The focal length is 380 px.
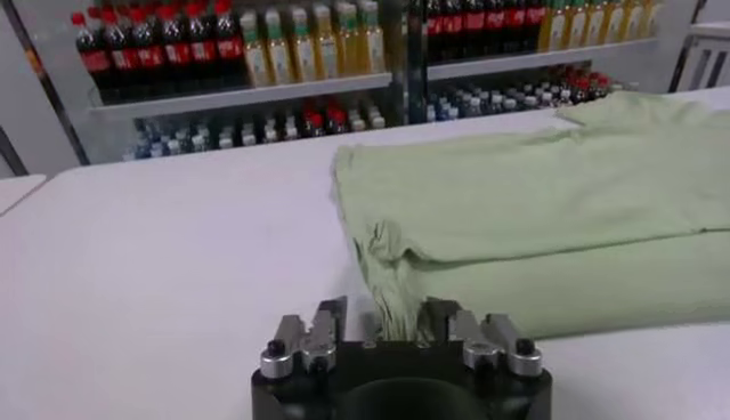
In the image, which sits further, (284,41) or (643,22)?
(643,22)

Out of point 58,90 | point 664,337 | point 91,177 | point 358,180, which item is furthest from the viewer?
point 58,90

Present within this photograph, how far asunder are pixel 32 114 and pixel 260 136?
103.8 centimetres

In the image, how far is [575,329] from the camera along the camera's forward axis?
9.08 inches

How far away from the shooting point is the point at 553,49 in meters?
1.282

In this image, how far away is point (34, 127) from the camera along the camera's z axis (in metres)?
1.536

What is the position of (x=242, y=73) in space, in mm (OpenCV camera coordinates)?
(-374, -433, 1140)

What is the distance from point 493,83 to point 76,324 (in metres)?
1.555

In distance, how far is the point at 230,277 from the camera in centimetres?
29.1

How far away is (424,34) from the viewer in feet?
3.531

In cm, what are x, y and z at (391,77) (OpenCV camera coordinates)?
(8.4, -44.0, 119.0)

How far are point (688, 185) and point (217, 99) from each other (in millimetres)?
1113

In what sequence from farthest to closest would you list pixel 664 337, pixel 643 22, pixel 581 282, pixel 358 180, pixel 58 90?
pixel 643 22
pixel 58 90
pixel 358 180
pixel 581 282
pixel 664 337

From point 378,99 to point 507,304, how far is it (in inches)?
49.26

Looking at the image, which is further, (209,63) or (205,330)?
(209,63)

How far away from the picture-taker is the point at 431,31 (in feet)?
3.850

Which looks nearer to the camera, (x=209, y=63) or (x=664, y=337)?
(x=664, y=337)

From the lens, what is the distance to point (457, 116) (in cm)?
132.2

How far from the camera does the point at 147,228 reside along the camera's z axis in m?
0.358

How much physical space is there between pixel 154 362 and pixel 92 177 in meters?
0.345

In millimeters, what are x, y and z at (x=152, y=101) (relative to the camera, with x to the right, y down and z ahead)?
(-619, -334, 1086)

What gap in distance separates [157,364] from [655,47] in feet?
5.715

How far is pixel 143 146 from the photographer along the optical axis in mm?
1243
